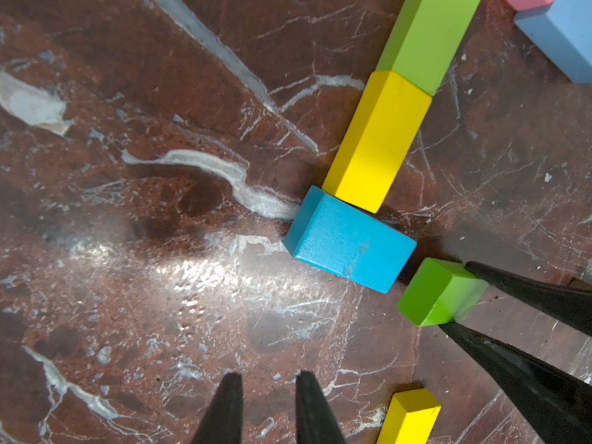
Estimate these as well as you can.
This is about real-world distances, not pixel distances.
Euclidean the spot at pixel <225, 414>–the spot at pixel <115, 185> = 8cm.
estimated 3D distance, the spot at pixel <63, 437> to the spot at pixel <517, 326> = 30cm.
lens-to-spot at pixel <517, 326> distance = 24cm.
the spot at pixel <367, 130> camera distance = 12cm.
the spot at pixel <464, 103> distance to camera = 15cm.
